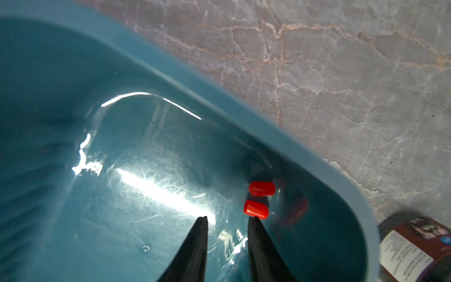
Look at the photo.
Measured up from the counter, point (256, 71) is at 0 millimeters.
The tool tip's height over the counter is 25 millimeters.
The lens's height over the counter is 106 millimeters.
